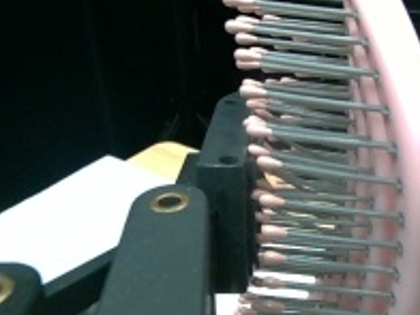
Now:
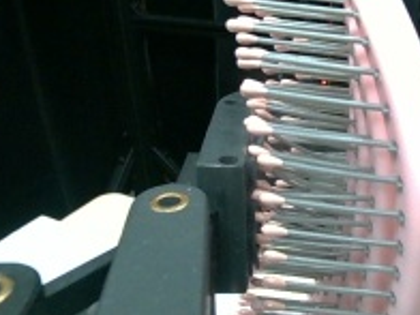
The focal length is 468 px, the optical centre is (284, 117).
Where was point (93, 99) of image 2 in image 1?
[143, 65]
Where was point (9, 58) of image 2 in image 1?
[70, 22]
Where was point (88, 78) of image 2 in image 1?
[140, 44]
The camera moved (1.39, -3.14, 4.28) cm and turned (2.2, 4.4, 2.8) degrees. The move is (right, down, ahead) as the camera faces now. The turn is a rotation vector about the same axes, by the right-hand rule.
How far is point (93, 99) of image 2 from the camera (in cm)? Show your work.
Same point in image 1: (143, 65)
Lens distortion: small
Without the rotation = (143, 65) rotated by (-2.2, -4.4, -2.8) degrees = (101, 90)
Shift in y = 90 - 99 = -9 px, too small to triangulate
Depth ≈ 148.2 cm
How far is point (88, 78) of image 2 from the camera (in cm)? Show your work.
Same point in image 1: (140, 44)
Lens distortion: small
Without the rotation = (140, 44) rotated by (-2.2, -4.4, -2.8) degrees = (97, 69)
Shift in x = 97 - 88 = 9 px, too small to triangulate
Depth ≈ 145.4 cm
